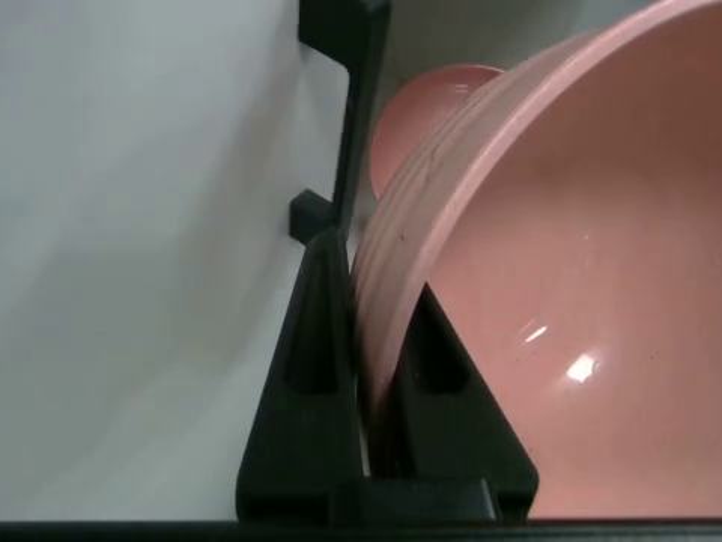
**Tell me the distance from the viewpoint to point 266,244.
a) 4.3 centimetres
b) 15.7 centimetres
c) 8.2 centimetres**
b) 15.7 centimetres

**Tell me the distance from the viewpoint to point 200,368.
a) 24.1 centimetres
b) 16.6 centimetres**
b) 16.6 centimetres

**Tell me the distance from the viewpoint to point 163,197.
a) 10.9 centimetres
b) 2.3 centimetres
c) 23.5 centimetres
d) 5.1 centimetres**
a) 10.9 centimetres

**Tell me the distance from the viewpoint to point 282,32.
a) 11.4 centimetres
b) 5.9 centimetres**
a) 11.4 centimetres

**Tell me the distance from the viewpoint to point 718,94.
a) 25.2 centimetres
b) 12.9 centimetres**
b) 12.9 centimetres

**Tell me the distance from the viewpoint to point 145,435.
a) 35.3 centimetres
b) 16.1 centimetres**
b) 16.1 centimetres

